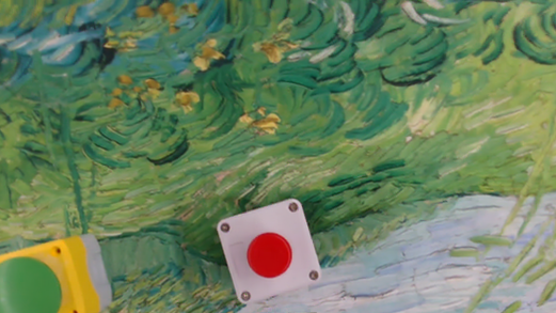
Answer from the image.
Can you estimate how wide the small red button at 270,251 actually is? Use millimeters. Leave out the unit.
34
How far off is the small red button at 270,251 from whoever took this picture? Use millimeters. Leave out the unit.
371
